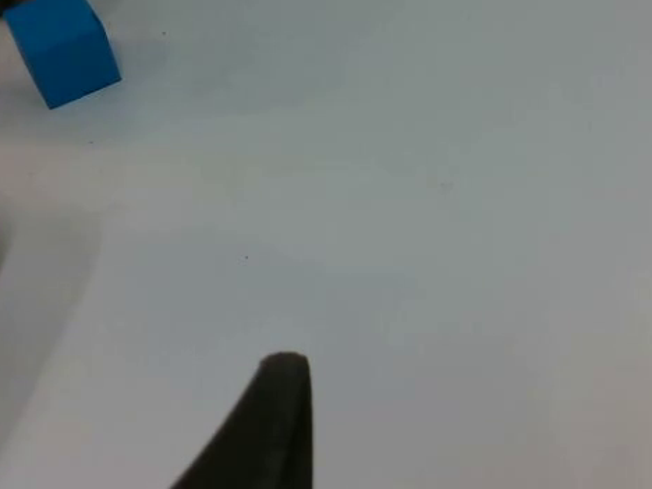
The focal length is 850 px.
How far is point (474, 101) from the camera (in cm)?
53.6
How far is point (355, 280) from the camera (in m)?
0.45
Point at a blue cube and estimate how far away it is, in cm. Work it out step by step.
Location: (59, 32)
Opposite edges: (25, 62), (102, 28)
Size in the image = sqrt((102 - 25)^2 + (62 - 28)^2) = 84 px
Real size: about 5.0 cm
Depth = focal length * real size / size in the image = 850 * 5.0 / 84 = 50.6 cm
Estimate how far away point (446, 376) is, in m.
0.41
